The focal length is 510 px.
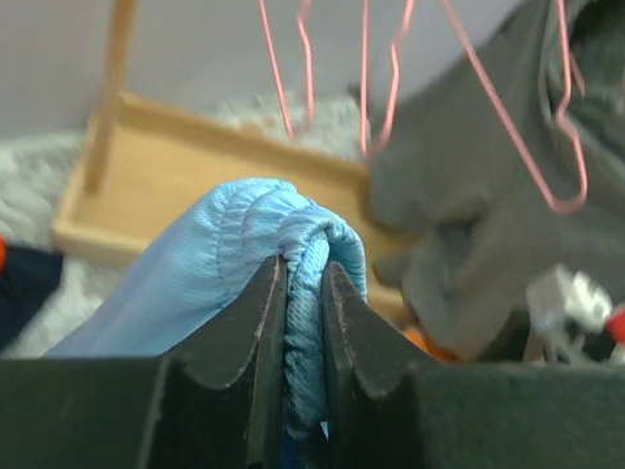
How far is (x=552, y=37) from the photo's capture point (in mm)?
524

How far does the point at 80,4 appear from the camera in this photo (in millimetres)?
551

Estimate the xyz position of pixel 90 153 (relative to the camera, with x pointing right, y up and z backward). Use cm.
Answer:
(-25.3, 9.3, -57.4)

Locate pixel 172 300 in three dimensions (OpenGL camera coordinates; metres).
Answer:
(-0.048, -0.023, -0.177)

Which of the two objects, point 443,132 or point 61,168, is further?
point 443,132

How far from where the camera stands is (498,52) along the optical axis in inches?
24.29

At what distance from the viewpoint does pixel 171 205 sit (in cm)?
66.5

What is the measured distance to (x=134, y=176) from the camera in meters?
0.666

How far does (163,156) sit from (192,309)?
571mm

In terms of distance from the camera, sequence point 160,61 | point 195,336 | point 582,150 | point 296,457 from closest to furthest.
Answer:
1. point 195,336
2. point 296,457
3. point 582,150
4. point 160,61

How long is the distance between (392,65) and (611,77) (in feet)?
1.533

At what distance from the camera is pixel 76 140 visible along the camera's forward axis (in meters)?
0.671

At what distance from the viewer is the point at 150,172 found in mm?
680

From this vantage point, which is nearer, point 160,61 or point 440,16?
point 160,61

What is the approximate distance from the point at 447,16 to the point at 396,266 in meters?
0.449

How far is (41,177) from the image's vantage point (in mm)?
618

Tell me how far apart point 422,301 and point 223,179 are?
32.1cm

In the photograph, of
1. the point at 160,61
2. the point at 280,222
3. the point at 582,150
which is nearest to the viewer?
the point at 280,222

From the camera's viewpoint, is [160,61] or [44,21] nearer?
[44,21]

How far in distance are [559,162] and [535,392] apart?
531mm

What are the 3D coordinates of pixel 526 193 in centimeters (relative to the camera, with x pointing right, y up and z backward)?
(23.4, 4.5, -55.6)

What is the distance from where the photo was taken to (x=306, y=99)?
0.915 meters

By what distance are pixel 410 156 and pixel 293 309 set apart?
0.694 m
